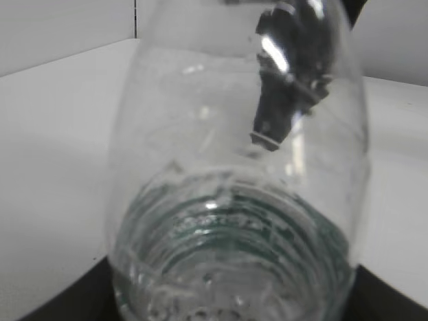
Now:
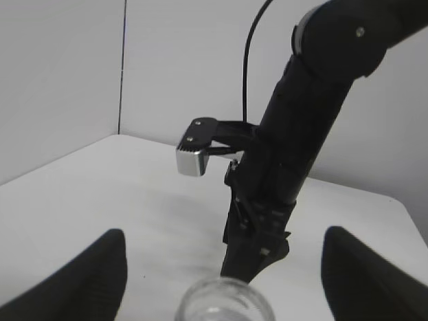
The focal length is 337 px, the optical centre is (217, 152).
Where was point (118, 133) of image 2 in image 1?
[135, 37]
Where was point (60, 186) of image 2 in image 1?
[75, 74]
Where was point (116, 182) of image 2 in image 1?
[135, 73]
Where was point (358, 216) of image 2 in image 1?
[403, 103]
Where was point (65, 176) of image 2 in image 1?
[80, 67]
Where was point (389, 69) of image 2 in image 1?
out of view
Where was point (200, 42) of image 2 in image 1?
out of view
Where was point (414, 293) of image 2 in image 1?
on the gripper
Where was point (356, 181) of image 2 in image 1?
[399, 74]
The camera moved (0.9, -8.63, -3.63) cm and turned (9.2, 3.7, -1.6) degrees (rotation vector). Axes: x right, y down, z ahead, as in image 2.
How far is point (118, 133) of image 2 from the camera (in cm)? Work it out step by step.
Same point in image 1: (135, 37)
Lens distortion: small
Without the rotation = (135, 37) rotated by (-9.2, -3.7, 1.6) degrees = (118, 91)
Shift in y = 91 - 133 = -42 px
Pixels from centre = 91 - 152 = -61 px
Depth = (focal length × move down - pixels from centre × move ahead) / shift = (337 × (-8.63) - (-61) × (-3.63)) / (-42) = (-2908.31 - 221.43) / (-42) = -3129.74 / (-42) = 74.5 cm
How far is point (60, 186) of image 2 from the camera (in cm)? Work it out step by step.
Same point in image 1: (75, 74)
Lens distortion: small
Without the rotation = (75, 74) rotated by (-9.2, -3.7, 1.6) degrees = (54, 124)
Shift in y = 124 - 186 = -62 px
Pixels from centre = 124 - 152 = -28 px
Depth = (focal length × move down - pixels from centre × move ahead) / shift = (337 × (-8.63) - (-28) × (-3.63)) / (-62) = (-2908.31 - 101.64) / (-62) = -3009.95 / (-62) = 48.5 cm
